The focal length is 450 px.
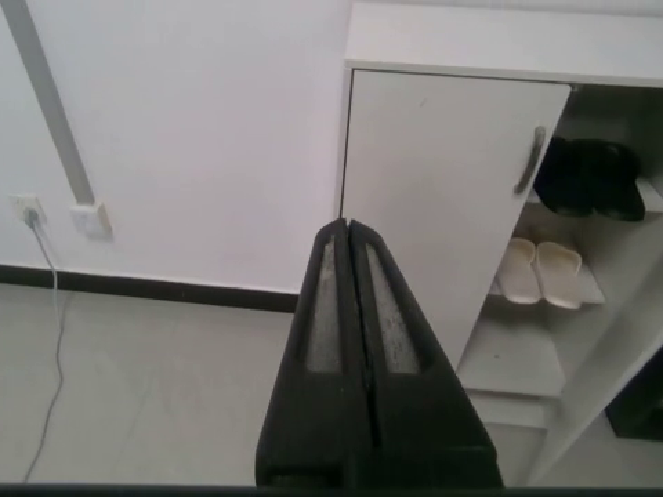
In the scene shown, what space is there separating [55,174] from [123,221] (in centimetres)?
16.2

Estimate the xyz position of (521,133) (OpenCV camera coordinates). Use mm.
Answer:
(210, -128, 518)

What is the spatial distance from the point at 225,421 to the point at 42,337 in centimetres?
50.2

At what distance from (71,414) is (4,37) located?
723 mm

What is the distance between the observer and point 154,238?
1.023m

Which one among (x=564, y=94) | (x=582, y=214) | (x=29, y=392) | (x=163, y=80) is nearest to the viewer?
(x=564, y=94)

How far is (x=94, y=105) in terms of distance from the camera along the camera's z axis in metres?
0.814

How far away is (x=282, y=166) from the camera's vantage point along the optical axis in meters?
0.874

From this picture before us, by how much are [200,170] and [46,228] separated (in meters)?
0.437

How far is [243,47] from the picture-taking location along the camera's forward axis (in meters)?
0.736

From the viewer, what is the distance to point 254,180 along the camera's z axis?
90.0cm

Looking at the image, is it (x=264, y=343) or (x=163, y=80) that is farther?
(x=264, y=343)

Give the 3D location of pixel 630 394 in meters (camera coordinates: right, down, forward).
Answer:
(0.582, 0.285, 0.909)

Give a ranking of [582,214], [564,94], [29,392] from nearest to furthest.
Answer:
[564,94], [582,214], [29,392]

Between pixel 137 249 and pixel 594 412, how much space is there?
0.990m

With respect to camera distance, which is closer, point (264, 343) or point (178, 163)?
point (178, 163)

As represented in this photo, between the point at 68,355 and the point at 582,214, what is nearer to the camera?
the point at 582,214

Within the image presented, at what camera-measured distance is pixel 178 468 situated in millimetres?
856

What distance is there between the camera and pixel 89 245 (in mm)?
1050

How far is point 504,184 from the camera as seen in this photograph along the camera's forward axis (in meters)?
0.562

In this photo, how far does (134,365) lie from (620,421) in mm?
1038

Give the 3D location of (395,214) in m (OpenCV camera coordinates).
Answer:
(0.082, -0.044, 0.598)

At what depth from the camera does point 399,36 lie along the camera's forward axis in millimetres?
531
